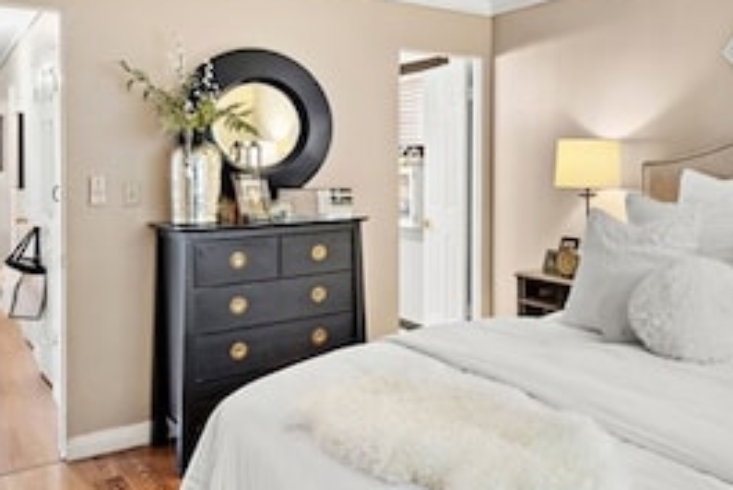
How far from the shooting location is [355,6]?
4.38 m

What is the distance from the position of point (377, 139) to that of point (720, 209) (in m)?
2.33

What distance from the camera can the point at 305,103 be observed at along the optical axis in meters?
4.26

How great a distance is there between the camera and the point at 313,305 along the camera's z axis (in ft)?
12.8

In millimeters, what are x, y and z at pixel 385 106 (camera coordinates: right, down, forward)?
(143, -840, 4532)

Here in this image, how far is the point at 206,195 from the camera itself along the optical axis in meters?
3.88

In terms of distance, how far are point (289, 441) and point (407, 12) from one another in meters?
3.21

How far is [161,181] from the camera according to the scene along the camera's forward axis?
4012mm

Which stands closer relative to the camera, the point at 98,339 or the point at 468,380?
the point at 468,380

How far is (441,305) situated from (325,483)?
386cm

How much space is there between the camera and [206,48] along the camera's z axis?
4.03 metres

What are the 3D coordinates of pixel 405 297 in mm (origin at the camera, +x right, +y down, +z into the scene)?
(353, 398, 6033)

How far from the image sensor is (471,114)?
5084mm

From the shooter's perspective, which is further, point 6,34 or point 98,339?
point 6,34

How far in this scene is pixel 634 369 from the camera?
2.07 meters

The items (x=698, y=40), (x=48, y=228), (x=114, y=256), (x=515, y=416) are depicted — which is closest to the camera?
(x=515, y=416)

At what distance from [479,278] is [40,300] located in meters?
2.96

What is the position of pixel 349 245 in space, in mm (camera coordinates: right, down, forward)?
(-49, -12, 3992)

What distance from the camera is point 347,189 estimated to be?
14.4 ft

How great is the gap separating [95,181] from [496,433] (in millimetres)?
2767

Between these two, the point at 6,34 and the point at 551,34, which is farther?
the point at 6,34

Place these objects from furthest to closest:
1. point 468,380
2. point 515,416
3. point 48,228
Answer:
1. point 48,228
2. point 468,380
3. point 515,416

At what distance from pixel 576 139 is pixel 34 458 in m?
3.03
